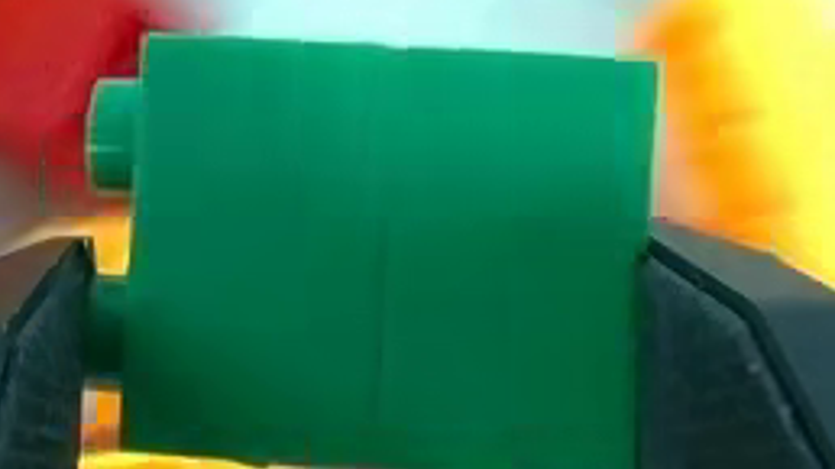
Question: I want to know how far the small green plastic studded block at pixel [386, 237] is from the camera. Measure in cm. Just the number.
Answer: 9

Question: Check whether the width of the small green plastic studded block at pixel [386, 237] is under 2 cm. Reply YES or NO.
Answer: NO

